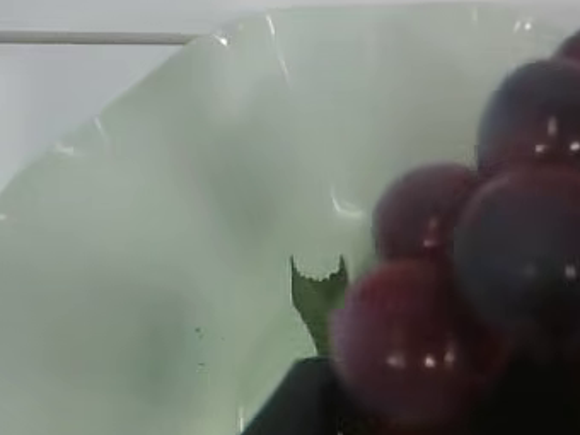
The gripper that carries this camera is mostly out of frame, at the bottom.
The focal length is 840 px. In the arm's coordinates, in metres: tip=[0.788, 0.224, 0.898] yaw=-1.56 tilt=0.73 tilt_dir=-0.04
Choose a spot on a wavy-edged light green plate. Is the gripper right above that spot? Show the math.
Wavy-edged light green plate: at (128, 328)
Spot straight below the gripper: (416, 420)
Gap right in the picture ≈ -0.072 m
Gap up in the picture ≈ 0.034 m
Picture right, in the arm's axes = (cos(yaw), sin(yaw)) = (cos(-1.56), sin(-1.56)) = (0.011, -1.000)
Picture up, in the arm's axes = (-sin(yaw), cos(yaw)) = (1.000, 0.011)
Move = gap right * picture right + gap up * picture up = -0.072 * (0.011, -1.000) + 0.034 * (1.000, 0.011) = (0.033, 0.072) m
Goal = tip + move = (0.788, 0.224) + (0.033, 0.072) = (0.821, 0.296) m
Length of the move = sqrt(0.033^2 + 0.072^2) = 0.079 m
Lined up (within 0.02 m)? 0.079 >= 0.02, so no
